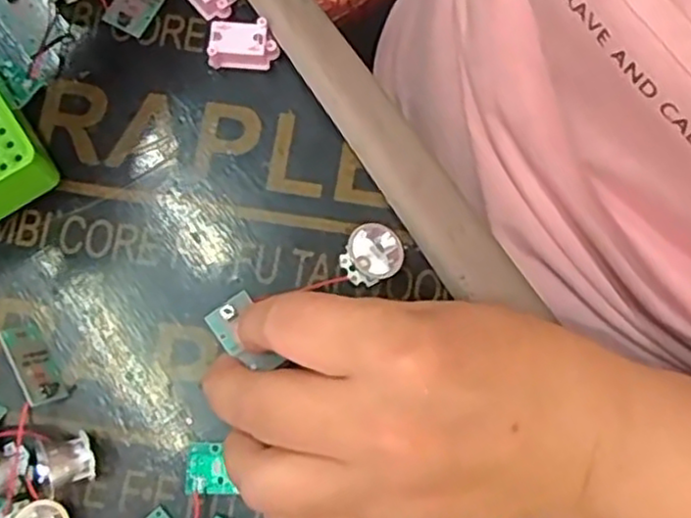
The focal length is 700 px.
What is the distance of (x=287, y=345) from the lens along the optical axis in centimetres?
23.3

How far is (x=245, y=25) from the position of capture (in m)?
0.31

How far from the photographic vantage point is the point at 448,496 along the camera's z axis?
0.23m

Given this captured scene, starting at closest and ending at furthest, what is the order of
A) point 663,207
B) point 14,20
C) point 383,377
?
point 383,377 → point 663,207 → point 14,20

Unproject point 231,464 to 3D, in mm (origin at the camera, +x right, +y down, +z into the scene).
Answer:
(-40, 72, 247)

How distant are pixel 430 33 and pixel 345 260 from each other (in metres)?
0.17

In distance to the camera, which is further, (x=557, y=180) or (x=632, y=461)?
(x=557, y=180)

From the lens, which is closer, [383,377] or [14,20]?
[383,377]

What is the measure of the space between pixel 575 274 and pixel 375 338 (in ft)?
0.47

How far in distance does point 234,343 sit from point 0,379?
0.10m

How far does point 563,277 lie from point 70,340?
221mm

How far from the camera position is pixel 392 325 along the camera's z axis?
0.732 feet

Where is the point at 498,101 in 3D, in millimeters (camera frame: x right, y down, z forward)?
(70, -72, 321)

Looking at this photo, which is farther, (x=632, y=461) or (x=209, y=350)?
(x=209, y=350)

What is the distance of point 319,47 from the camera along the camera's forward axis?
0.31m

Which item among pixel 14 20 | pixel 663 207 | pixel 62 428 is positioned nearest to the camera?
pixel 663 207

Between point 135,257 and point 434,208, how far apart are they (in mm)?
129

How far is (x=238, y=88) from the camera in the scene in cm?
31.8

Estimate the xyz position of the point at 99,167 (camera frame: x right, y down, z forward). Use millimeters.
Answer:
(-108, -40, 309)

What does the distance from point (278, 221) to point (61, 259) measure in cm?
9.3

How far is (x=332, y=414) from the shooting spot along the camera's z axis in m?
0.23

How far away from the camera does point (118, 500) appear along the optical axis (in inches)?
11.06

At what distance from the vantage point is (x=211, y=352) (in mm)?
292
